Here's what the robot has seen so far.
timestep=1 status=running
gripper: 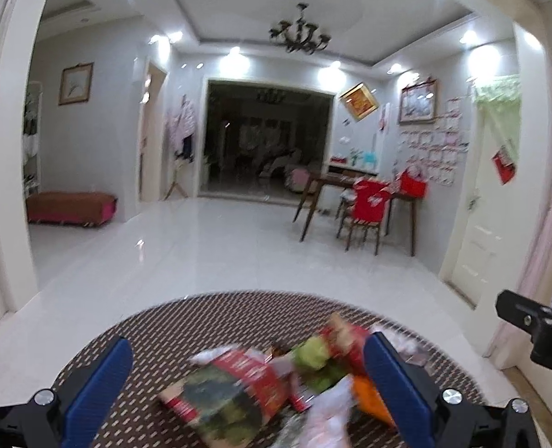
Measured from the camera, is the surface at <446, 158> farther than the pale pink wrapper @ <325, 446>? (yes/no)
Yes.
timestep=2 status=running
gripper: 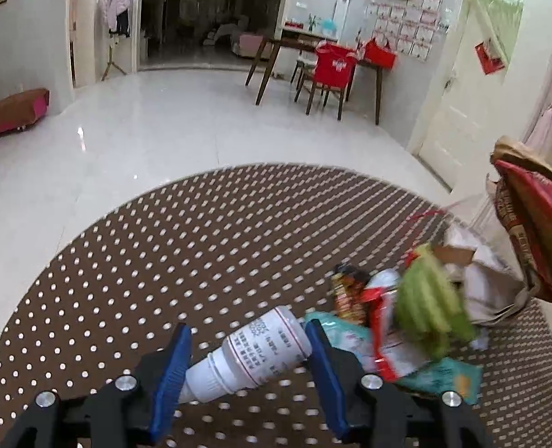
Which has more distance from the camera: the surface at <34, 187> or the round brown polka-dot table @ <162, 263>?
The surface at <34, 187>.
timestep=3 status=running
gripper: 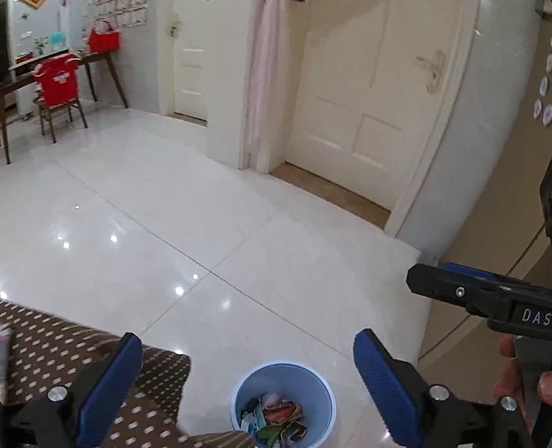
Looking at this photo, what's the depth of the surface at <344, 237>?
4.7 ft.
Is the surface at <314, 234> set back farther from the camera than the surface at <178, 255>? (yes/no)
Yes.
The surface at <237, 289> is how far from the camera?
3.5 ft.
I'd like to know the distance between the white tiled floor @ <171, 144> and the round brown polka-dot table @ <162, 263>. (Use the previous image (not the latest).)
5.9 ft.
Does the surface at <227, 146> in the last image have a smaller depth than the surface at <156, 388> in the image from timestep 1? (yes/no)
No.
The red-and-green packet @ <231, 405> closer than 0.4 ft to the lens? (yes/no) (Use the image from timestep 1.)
No.
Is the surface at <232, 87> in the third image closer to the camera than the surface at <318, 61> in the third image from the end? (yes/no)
Yes.
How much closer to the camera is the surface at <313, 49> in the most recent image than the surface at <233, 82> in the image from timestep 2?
6.3 ft.
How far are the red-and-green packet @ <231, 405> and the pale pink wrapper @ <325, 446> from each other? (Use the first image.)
0.3 ft.
